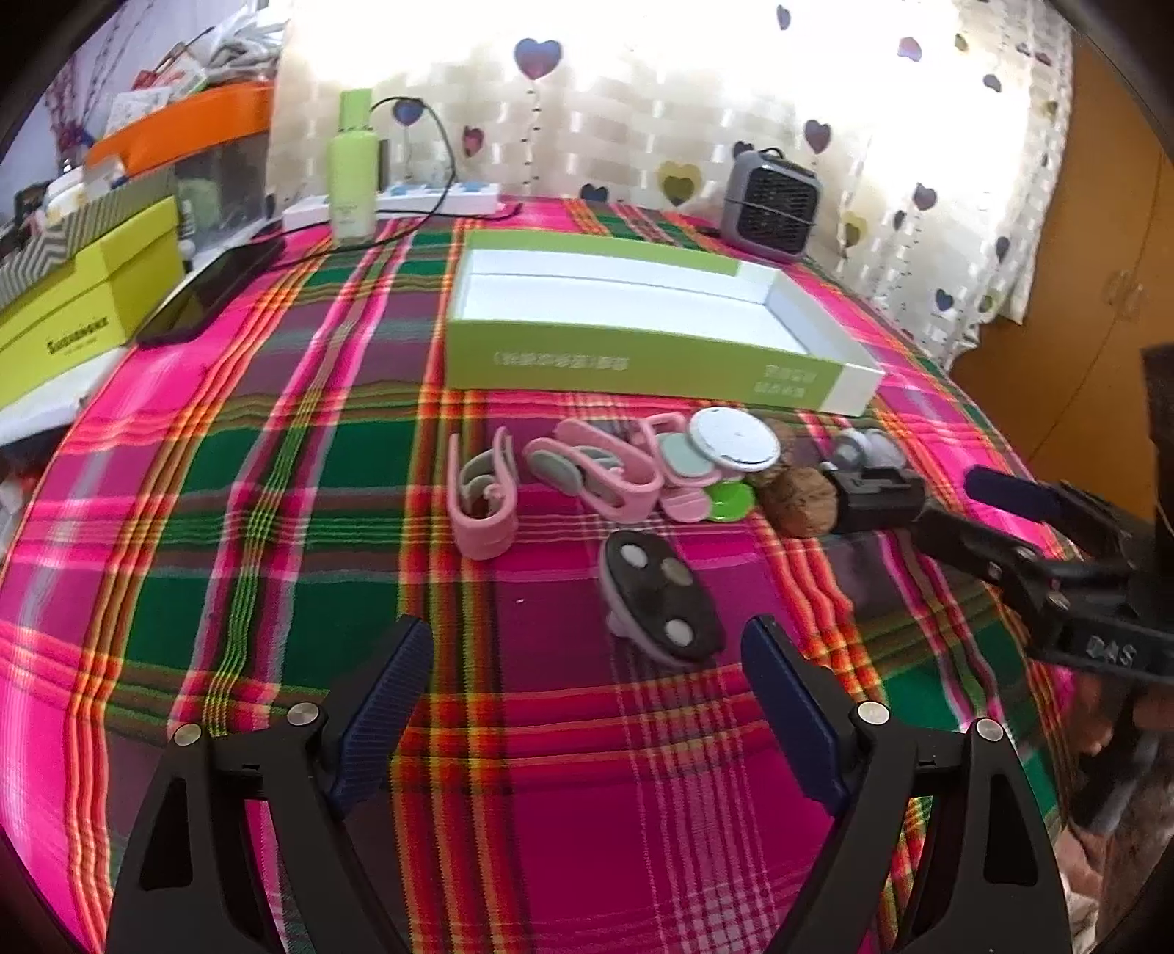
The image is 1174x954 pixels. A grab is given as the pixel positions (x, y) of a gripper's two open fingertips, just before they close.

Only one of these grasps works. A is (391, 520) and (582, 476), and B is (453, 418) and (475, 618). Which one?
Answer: B

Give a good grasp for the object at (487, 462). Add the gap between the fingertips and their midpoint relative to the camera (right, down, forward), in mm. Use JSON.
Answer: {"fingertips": [[418, 500], [547, 495]], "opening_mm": 45, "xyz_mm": [-35, -1, 152]}

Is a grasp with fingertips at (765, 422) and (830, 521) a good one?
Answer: No

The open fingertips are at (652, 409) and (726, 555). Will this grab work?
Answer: Yes

